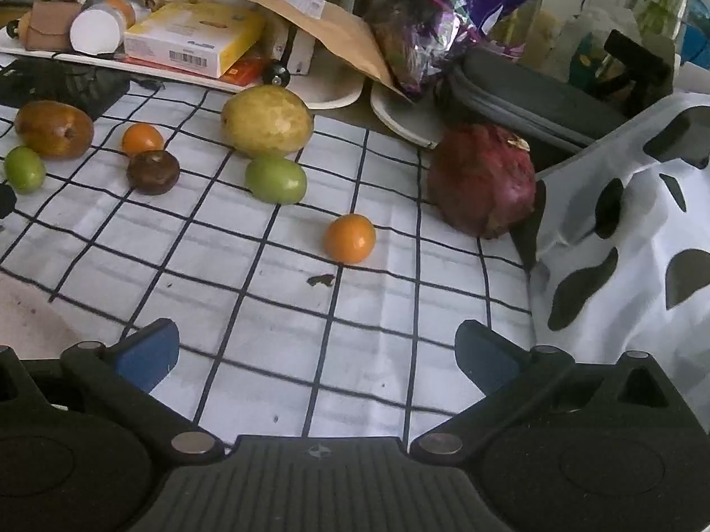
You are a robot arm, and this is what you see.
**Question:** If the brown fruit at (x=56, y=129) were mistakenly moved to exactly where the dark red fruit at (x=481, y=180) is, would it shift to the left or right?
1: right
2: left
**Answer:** 1

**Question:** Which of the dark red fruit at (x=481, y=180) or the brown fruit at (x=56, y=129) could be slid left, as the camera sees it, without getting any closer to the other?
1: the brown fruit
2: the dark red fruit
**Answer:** 1

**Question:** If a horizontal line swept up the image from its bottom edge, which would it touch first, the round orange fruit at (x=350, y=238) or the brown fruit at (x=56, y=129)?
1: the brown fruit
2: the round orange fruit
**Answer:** 2

